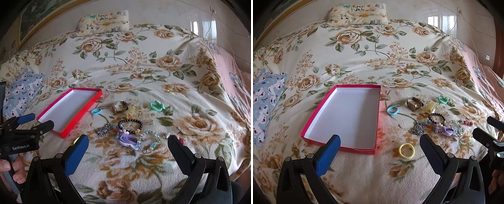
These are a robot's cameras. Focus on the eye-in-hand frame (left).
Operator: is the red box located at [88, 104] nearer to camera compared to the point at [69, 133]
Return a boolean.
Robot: false
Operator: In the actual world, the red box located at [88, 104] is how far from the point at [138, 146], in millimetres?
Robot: My estimate is 260mm.
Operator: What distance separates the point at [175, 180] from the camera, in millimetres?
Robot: It's roughly 136mm from the lens.
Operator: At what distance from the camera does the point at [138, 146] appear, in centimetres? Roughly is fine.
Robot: Roughly 20cm from the viewpoint.
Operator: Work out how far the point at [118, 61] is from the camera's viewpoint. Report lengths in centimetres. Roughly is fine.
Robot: 63cm, roughly.
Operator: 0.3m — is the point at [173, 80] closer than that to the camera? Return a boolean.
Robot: false
